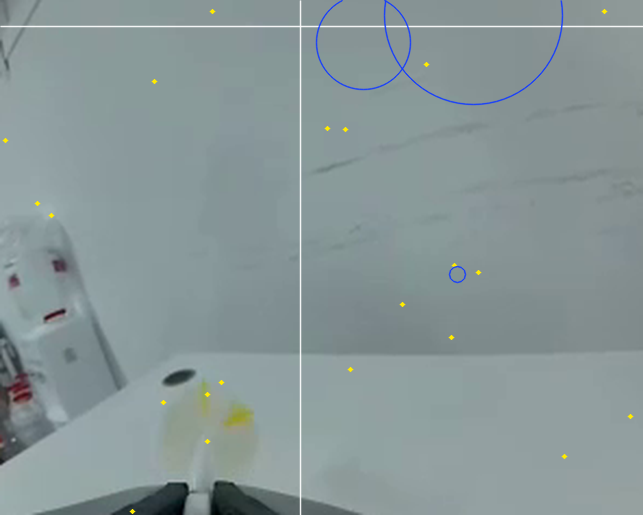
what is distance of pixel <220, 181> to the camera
78.7 centimeters
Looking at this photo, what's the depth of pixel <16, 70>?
99.3 centimeters
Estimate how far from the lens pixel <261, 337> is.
83.7 centimeters
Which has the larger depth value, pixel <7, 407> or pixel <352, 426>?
pixel <7, 407>
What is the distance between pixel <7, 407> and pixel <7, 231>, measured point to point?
132.6 centimeters
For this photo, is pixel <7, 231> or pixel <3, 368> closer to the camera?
pixel <7, 231>
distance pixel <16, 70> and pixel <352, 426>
182.6 centimeters
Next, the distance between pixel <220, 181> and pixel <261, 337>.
41.4 centimeters
